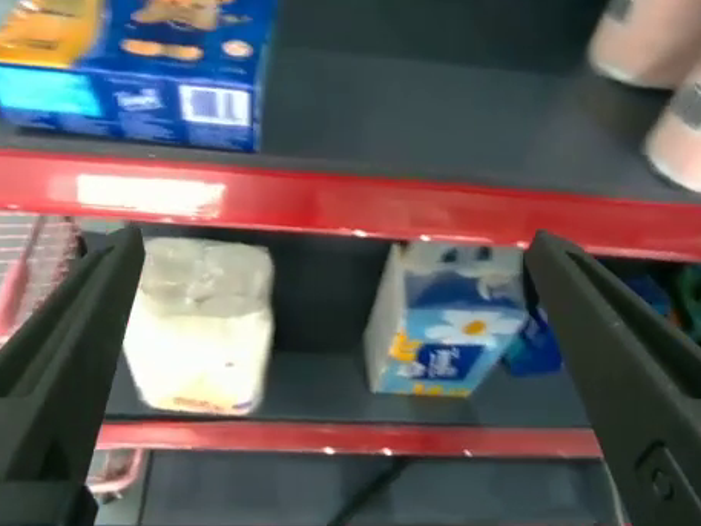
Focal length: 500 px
[request] Between the surface at <135, 203> and the surface at <510, 374>, which is at greater depth? Use a full sentence.
[reply] Of the surface at <135, 203> and the surface at <510, 374>, the one sitting further away is the surface at <510, 374>.
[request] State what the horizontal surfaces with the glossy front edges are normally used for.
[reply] They are shelves, normally used for storing or displaying goods.
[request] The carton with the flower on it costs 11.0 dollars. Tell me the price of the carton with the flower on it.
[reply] The carton costs 11.0 dollars.
[request] Depth of the white pack at <201, 321> from the viewer? Use a full sentence.
[reply] The white pack at <201, 321> lies at roughly 535 millimetres from the camera.
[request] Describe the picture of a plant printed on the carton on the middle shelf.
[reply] It has a white flower with a yellow centre printed on it.
[request] Distance from camera: which is greater, the surface at <543, 203> or the surface at <161, 397>? Use a full sentence.
[reply] Of the surface at <543, 203> and the surface at <161, 397>, the more distant from the viewpoint is the surface at <161, 397>.
[request] I need to know: is the surface at <533, 80> nearer the camera than the surface at <344, 276> is?
[reply] Yes
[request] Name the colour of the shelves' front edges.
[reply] The front edges of the shelves are red.
